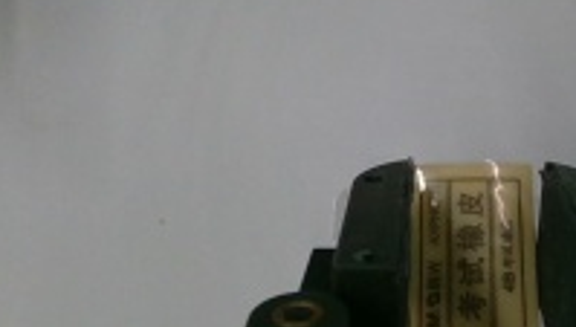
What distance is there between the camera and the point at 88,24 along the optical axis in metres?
0.22

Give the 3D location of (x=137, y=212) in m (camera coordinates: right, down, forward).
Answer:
(-0.041, 0.014, 0.188)

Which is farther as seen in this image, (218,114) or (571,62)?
(218,114)

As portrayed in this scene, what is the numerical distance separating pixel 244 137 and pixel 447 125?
0.06 metres

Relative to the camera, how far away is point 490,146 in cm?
16.6

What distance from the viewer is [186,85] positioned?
0.20 m

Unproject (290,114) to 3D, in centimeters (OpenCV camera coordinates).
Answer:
(0.2, -1.4, 18.6)

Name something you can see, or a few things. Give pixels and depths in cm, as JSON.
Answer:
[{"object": "cream eraser", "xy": [473, 256], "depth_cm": 8.5}]

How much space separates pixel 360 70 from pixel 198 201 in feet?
0.19

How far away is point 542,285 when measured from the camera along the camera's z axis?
0.277 feet

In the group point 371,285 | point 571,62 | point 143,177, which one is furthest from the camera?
point 143,177

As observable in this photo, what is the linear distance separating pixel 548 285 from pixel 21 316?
0.15 metres

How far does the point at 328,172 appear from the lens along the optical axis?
0.579 feet

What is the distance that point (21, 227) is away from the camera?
0.20m

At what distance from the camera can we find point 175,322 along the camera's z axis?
0.17 metres

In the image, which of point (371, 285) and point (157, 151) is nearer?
point (371, 285)

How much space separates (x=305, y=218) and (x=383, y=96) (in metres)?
0.04

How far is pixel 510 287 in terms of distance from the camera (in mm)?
83
